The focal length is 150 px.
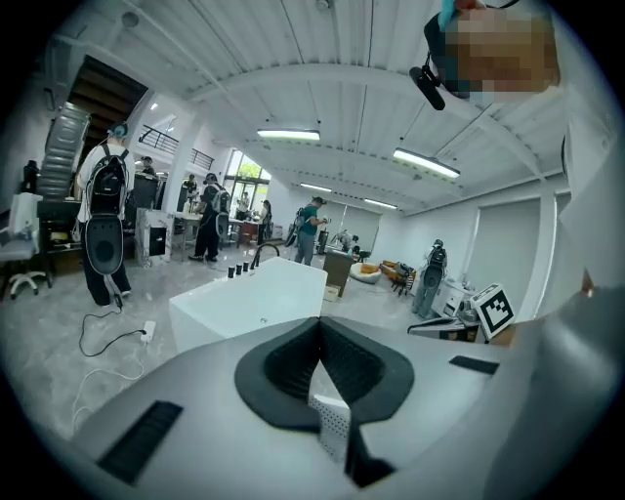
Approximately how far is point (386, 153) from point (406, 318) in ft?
10.573

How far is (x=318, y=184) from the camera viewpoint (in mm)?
4678

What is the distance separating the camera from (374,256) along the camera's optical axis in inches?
201.19

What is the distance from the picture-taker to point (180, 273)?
1702 millimetres

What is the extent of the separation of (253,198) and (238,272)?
13.180 feet

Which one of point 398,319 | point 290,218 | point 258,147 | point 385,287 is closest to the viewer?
point 398,319

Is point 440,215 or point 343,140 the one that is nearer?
point 343,140

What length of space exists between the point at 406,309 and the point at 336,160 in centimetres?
390.2

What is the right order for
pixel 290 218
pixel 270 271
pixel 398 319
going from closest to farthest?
1. pixel 270 271
2. pixel 398 319
3. pixel 290 218

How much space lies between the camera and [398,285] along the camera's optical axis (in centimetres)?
440.6

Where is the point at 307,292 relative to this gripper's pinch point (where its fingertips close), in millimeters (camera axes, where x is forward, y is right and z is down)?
(1088, -74, 319)

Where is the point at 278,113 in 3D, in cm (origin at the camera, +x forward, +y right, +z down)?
(202.7, -63.6, -236.0)

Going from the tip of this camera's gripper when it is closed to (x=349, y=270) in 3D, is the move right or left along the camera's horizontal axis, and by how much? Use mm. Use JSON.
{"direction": "right", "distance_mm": 597}

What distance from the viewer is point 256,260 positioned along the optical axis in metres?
1.376

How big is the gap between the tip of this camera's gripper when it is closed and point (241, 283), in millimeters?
1085

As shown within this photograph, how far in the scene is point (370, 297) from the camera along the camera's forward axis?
3.017 meters

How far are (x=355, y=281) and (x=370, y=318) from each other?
182.4cm

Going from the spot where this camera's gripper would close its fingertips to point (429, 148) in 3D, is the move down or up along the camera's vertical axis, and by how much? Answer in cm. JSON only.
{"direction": "up", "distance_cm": 176.6}

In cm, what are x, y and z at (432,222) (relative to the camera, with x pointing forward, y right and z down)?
(383.8, 361.5, -79.5)

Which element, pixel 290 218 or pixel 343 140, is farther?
pixel 290 218

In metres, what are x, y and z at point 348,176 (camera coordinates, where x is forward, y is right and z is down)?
(4.255, 1.023, -2.220)

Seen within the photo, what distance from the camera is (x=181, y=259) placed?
2096 mm

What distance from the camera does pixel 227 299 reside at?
30.62 inches

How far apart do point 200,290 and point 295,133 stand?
8.436 ft

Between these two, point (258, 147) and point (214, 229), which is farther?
point (258, 147)

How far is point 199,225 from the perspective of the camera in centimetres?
224.6

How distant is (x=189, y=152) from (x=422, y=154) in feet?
13.969
